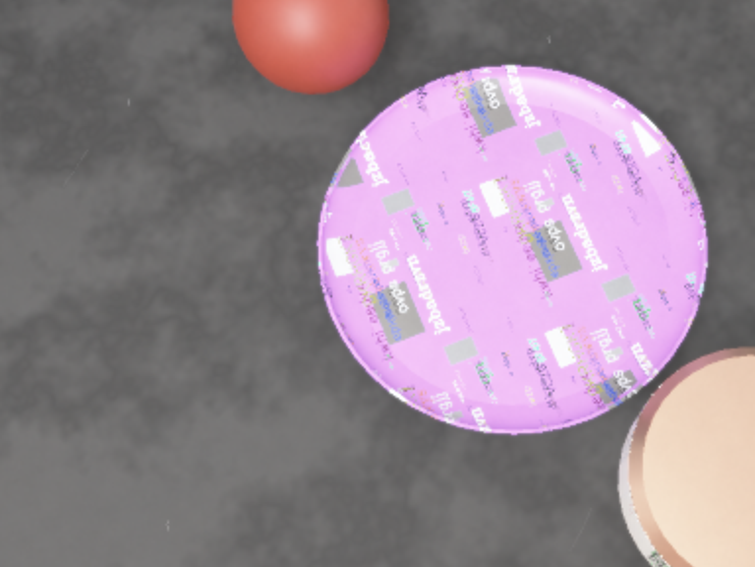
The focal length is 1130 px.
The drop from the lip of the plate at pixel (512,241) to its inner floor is 8 mm.
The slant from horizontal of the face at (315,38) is 49 degrees.
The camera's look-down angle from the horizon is 71 degrees.
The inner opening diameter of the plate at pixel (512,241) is 139 mm.
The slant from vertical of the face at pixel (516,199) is 90 degrees.
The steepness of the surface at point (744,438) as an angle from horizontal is 0 degrees.
